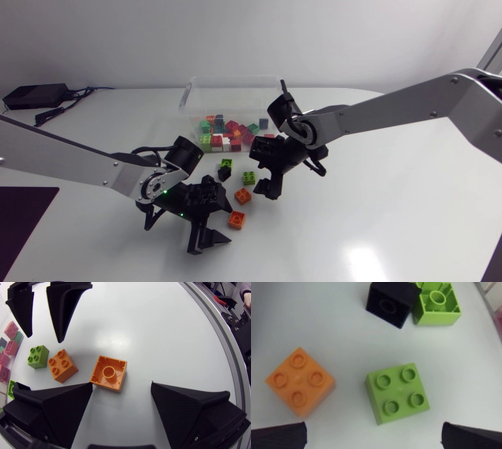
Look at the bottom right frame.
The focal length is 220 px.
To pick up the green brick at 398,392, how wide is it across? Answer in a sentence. Measured across, the green brick at 398,392 comes to 32 millimeters.
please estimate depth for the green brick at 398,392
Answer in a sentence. In camera coordinates, the green brick at 398,392 has a depth of 133 millimeters.
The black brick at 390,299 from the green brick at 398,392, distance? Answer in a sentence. The distance from the black brick at 390,299 to the green brick at 398,392 is 61 millimeters.
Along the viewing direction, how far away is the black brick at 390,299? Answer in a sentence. In camera coordinates, the black brick at 390,299 has a depth of 143 millimeters.
